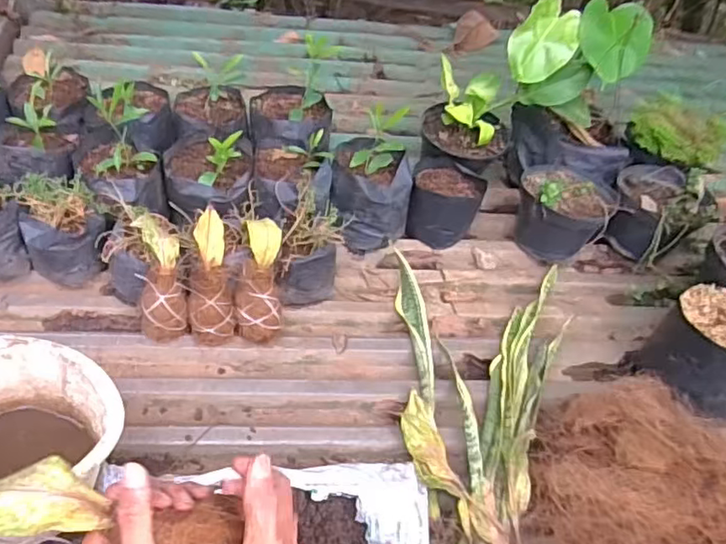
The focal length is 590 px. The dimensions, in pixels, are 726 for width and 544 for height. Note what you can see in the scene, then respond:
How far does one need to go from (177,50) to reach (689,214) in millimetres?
1188

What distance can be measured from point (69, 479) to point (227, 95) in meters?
0.927

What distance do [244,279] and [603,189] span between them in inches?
27.39

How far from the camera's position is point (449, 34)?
1796mm

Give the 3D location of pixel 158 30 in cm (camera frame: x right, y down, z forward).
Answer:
(-55.6, -65.1, 157.8)

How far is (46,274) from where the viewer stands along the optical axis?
0.924 meters

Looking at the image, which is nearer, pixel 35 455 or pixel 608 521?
pixel 608 521

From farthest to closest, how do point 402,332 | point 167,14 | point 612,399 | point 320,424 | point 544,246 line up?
point 167,14 > point 544,246 > point 402,332 > point 320,424 > point 612,399

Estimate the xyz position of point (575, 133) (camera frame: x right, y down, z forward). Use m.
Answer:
(0.419, -0.275, 1.276)

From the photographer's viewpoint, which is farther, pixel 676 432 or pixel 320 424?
pixel 320 424

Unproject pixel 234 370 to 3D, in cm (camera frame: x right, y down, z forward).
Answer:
(-20.5, 15.7, 90.9)

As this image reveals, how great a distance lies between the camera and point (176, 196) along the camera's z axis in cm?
98.3

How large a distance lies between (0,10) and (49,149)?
0.845m

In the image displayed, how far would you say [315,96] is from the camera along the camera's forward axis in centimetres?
110.0

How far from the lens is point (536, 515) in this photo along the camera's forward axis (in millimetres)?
750

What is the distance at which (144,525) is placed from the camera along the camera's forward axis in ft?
1.078

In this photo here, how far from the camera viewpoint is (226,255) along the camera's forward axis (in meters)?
0.904

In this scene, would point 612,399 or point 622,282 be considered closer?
point 612,399

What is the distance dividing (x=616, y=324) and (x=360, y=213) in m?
0.486

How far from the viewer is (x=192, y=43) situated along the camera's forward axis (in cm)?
149.2

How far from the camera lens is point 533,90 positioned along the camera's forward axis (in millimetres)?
1142

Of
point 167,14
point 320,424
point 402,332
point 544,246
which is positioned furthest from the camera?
point 167,14

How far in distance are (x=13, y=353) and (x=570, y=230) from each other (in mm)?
916
